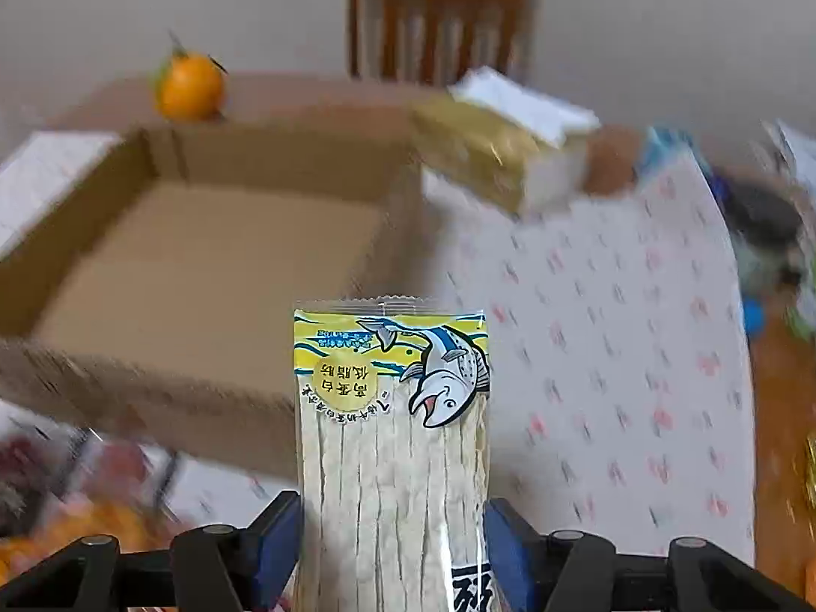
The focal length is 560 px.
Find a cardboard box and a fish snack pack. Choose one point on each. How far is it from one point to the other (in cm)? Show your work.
Cardboard box: pixel (141, 313), depth ≈ 35.4 cm
Fish snack pack: pixel (395, 579), depth ≈ 13.7 cm
Difference in the image plane ≈ 19.9 cm
Depth difference = 35.4 - 13.7 = 21.7 cm
Distance = sqrt(difference in the image plane^2 + depth difference^2) = sqrt(19.9^2 + 21.7^2) = 29.4 cm
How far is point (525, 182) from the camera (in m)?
0.408
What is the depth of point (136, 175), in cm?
43.0
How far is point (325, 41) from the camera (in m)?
1.181
